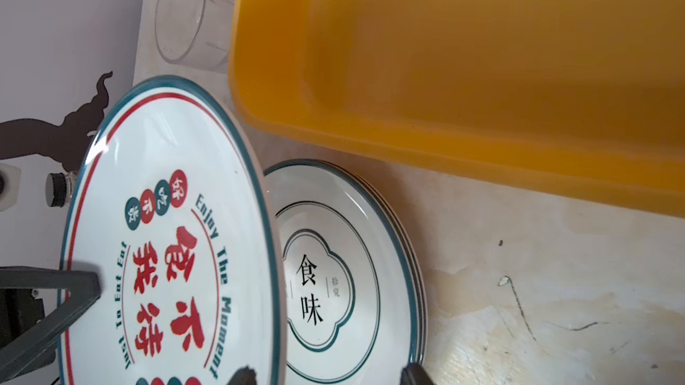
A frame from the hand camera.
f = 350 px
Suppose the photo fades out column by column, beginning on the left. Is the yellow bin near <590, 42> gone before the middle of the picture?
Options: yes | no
no
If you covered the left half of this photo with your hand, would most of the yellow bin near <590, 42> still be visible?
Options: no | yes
yes
